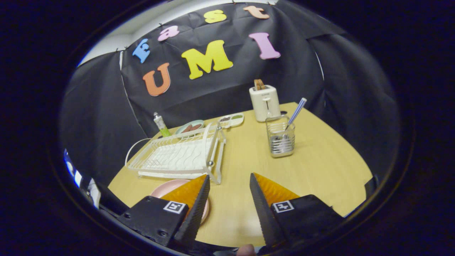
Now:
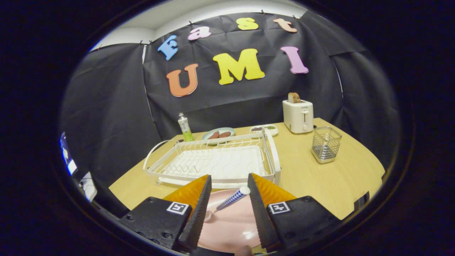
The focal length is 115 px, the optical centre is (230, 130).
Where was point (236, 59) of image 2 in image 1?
[204, 53]
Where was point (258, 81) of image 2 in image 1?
[227, 71]
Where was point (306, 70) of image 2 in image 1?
[278, 55]
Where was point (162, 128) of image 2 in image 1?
[147, 127]
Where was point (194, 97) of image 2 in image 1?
[169, 94]
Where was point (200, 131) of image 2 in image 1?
[176, 125]
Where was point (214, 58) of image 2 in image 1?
[182, 55]
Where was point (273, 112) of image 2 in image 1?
[245, 100]
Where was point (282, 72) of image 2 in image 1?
[251, 59]
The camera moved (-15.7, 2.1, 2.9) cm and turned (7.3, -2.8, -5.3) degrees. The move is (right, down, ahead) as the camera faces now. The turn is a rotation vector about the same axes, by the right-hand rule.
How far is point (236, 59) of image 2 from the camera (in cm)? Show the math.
In image 1: (204, 53)
Lens distortion: too large to triangulate
Estimated depth: about 71.0 cm
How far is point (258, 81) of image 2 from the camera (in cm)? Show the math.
In image 1: (227, 71)
Lens distortion: too large to triangulate
Estimated depth: about 75.5 cm
